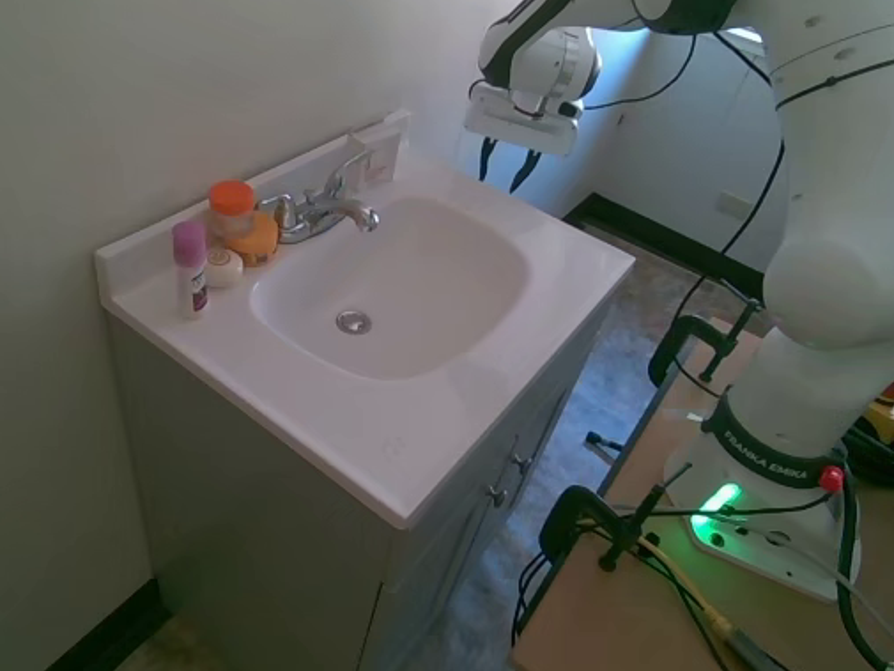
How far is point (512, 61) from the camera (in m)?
0.993
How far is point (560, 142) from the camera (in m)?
1.212
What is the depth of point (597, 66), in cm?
102.9
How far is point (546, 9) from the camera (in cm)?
89.0
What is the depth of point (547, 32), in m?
0.920
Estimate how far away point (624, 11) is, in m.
0.832
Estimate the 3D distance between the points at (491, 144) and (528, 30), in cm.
31.8
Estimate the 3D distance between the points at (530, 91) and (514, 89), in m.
0.024
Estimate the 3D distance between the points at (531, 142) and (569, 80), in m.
0.197
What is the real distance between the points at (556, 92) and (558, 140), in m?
0.174
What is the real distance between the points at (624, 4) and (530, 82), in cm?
21.7
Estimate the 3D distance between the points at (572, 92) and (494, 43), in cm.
14.2
